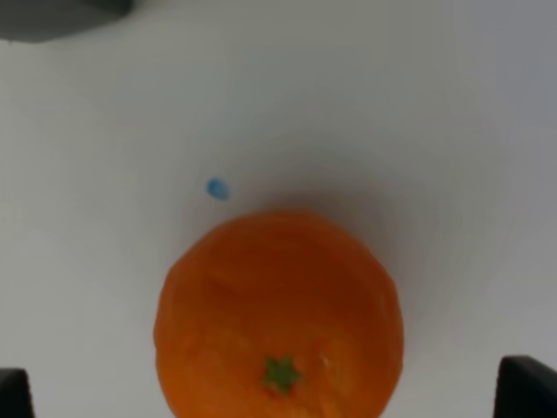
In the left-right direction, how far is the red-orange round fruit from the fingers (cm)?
right: 0.5 centimeters
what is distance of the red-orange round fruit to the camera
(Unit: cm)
~15.5 centimeters
